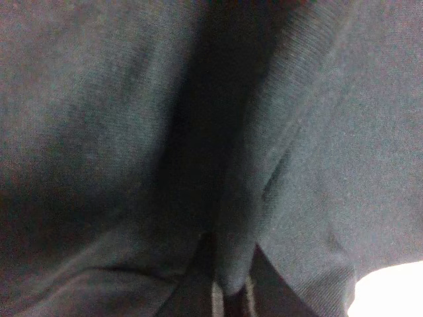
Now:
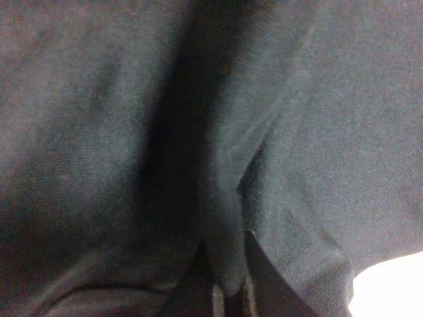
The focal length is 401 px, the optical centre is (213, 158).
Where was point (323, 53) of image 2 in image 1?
[355, 53]
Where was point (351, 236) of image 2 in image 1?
[361, 240]
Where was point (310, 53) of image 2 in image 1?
[342, 51]
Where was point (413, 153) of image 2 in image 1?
out of view
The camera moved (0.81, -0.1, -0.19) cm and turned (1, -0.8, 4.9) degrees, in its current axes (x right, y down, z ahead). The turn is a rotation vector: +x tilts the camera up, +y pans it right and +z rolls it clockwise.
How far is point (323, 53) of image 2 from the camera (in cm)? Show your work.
Match in image 1: (355, 53)
Lens distortion: small
With the camera's turn undone = (355, 53) rotated by (-1, 0.8, -4.9) degrees = (351, 48)
Parallax in x = 351 - 323 = 28 px
Pixels from centre = 351 - 213 = 138 px
Depth = (focal length * move right - pixels from centre * move ahead) / parallax = (401 * 0.81 - 138 * (-0.19)) / 28 = (324.81 - (-26.22)) / 28 = 351.03 / 28 = 12.5 cm
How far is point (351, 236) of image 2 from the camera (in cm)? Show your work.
Match in image 1: (361, 240)
Lens distortion: small
With the camera's turn undone = (361, 240) rotated by (-1, 0.8, -4.9) degrees = (375, 234)
Parallax in x = 375 - 351 = 24 px
Pixels from centre = 375 - 213 = 162 px
Depth = (focal length * move right - pixels from centre * move ahead) / parallax = (401 * 0.81 - 162 * (-0.19)) / 24 = (324.81 - (-30.78)) / 24 = 355.59 / 24 = 14.8 cm
